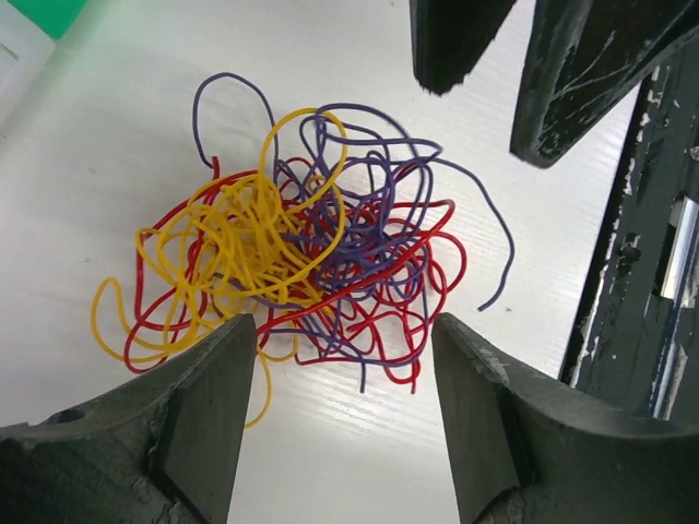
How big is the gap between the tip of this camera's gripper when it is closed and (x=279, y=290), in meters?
0.08

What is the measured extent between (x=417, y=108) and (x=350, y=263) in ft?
0.35

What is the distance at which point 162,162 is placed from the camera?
0.24 meters

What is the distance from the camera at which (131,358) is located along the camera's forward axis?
8.98 inches

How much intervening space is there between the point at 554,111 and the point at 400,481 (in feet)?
0.75

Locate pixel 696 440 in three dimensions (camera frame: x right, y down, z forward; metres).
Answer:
(0.030, 0.015, 0.040)

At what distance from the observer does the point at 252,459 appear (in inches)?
9.46

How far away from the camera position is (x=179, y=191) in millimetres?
237

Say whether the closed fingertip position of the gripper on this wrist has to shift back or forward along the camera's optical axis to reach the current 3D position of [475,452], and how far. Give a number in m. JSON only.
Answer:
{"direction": "back", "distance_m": 0.050}

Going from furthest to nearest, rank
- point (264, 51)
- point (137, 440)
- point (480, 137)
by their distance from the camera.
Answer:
1. point (480, 137)
2. point (264, 51)
3. point (137, 440)

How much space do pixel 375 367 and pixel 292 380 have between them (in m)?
0.05

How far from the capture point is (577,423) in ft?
0.21

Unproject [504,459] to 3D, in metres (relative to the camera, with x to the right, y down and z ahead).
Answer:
(0.027, 0.034, 0.081)

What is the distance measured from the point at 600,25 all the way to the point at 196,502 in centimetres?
11.0

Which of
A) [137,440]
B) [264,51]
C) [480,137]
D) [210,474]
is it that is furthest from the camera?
[480,137]

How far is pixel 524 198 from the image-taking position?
0.936ft

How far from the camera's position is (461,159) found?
27.6 centimetres

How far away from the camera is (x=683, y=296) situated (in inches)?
12.08

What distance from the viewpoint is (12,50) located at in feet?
0.62

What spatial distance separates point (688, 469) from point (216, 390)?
0.09m

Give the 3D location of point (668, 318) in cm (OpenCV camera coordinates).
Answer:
(20.8, 3.7, 30.4)

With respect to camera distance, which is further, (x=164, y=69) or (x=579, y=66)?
(x=164, y=69)

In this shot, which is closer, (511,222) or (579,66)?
(579,66)

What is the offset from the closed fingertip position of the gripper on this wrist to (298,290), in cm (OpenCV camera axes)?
(-2.3, -0.5, 7.9)

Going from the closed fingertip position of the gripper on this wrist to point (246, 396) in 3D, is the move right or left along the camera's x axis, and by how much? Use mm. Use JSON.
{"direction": "left", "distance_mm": 27}

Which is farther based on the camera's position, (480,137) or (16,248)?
(480,137)

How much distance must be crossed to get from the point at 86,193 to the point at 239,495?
16.8cm
